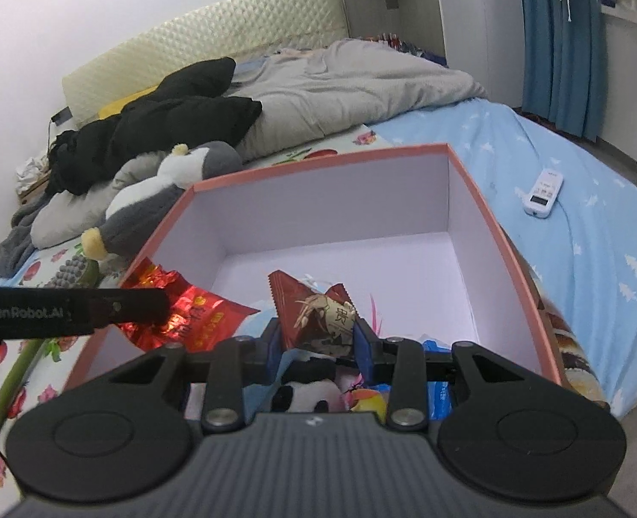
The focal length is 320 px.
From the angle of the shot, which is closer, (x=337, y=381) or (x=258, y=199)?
(x=337, y=381)

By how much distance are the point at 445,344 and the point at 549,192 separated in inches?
11.76

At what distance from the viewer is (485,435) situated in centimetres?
5.2

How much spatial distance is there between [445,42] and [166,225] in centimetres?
181.8

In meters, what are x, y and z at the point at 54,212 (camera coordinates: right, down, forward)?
(-0.745, -0.126, 0.657)

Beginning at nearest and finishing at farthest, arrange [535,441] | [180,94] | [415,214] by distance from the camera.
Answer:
[535,441], [415,214], [180,94]

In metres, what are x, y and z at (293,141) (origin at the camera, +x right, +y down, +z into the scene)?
(-0.054, -0.252, 0.650)

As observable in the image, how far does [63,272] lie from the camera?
43.4 cm

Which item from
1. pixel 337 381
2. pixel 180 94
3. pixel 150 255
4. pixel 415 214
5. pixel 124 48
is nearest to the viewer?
pixel 337 381

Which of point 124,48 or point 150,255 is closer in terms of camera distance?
point 150,255

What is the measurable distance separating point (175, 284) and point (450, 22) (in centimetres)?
193.8

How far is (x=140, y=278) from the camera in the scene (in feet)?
0.598

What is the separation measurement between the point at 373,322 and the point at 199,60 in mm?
1883

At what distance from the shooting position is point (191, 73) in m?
0.781

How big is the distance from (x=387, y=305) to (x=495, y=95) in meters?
2.090

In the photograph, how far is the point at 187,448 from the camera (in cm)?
5.0

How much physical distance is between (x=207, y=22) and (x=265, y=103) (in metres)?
1.386

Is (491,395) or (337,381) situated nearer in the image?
(491,395)

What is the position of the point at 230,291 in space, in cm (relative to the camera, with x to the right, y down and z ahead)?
(-10.9, 4.0, 38.1)

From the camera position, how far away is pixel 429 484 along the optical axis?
0.140 feet

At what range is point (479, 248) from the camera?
0.244 meters

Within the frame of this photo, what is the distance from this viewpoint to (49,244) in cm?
61.8

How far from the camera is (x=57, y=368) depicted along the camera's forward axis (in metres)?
0.335
